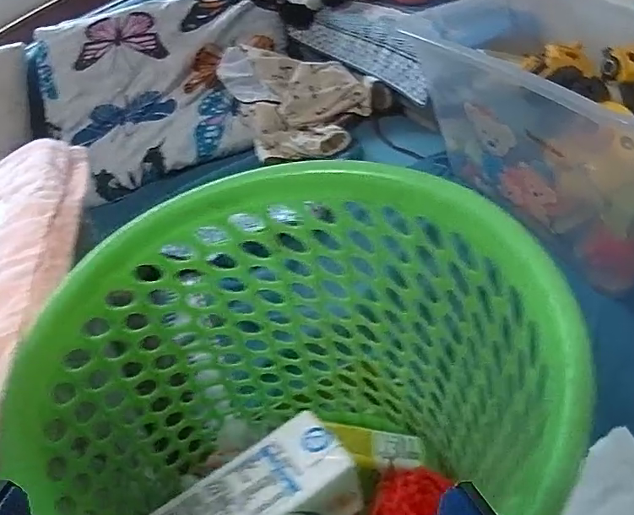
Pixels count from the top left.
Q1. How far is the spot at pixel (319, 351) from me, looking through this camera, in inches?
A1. 15.4 in

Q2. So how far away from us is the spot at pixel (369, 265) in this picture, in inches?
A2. 13.0 in

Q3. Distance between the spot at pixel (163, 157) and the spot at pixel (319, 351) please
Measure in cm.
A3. 78.4 cm

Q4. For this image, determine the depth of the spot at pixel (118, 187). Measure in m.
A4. 1.053 m

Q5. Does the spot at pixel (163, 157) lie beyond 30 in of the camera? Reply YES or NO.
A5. YES

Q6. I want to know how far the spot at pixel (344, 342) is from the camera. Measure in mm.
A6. 380 mm

